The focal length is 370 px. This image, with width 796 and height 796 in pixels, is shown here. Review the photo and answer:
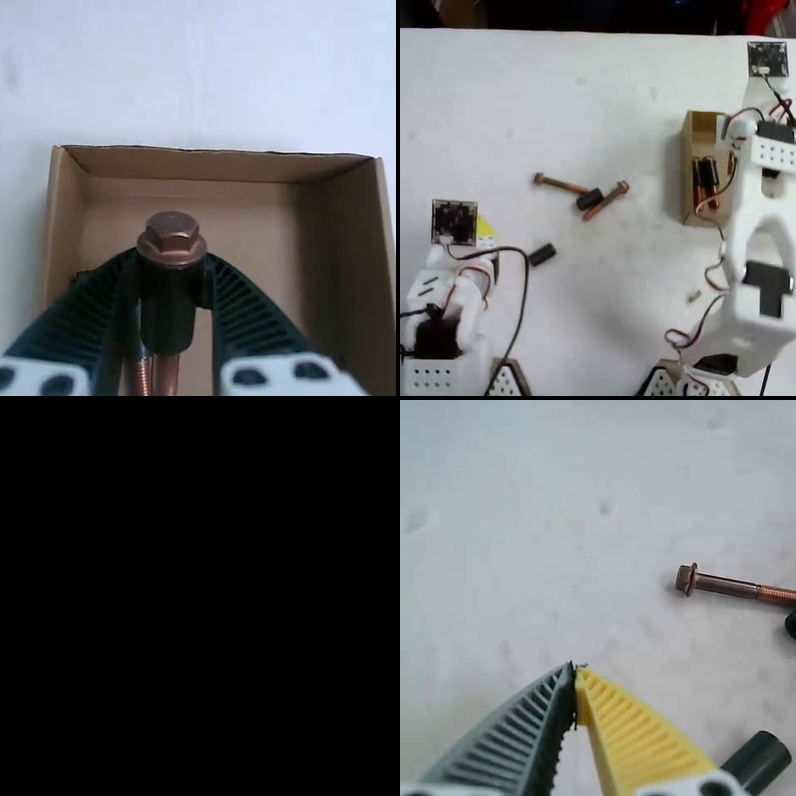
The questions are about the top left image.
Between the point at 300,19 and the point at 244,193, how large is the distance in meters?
0.124

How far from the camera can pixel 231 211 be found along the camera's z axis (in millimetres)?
210

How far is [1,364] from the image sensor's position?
7.3 cm

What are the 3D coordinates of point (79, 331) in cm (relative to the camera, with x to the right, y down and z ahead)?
(-2.8, 3.2, 8.8)

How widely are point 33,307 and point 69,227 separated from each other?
4.9cm

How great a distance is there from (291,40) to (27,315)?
8.84 inches

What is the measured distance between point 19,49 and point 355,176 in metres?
0.199

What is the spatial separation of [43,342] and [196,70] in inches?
7.26

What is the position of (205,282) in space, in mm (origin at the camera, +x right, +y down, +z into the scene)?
(2, 27, 120)

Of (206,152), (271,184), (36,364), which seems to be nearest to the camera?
(36,364)

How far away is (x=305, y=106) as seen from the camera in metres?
0.234

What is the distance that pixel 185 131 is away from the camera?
0.723 ft

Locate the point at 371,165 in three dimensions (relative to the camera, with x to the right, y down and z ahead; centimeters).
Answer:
(8.2, -1.5, 18.1)

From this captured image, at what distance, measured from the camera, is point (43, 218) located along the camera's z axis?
197 mm

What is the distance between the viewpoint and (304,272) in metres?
0.209

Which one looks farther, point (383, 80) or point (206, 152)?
point (383, 80)

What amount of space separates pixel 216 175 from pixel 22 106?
11.6 cm

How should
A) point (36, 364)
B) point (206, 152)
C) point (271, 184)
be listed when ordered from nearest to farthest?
point (36, 364) → point (206, 152) → point (271, 184)

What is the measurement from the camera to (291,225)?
0.214 metres

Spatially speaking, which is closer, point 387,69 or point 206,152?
point 206,152

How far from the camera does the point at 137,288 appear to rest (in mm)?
121

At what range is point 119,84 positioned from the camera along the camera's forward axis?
0.713 ft
